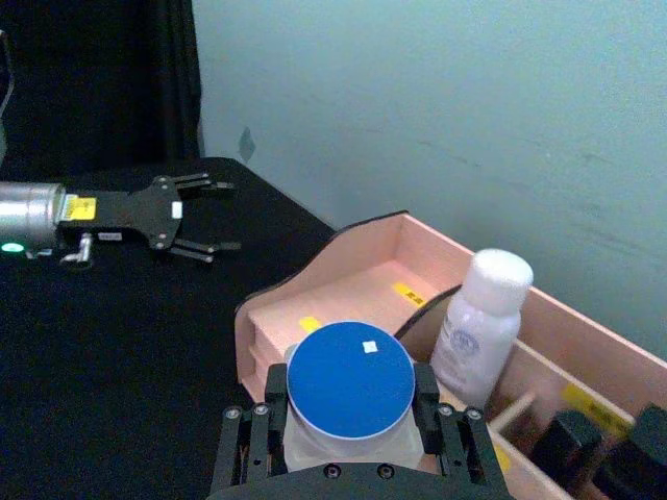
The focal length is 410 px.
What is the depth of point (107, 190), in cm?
69.5
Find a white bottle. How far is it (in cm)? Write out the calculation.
Position in the image: (483, 320)
Endpoints: (447, 310), (514, 339)
Size in the image = sqrt((514 - 447)**2 + (339 - 310)**2) = 73 px
True size ~ 4.2 cm
Depth = focal length * true size / size in the image = 410 * 4.2 / 73 = 23.6 cm
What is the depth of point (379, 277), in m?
0.406
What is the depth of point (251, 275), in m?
0.532
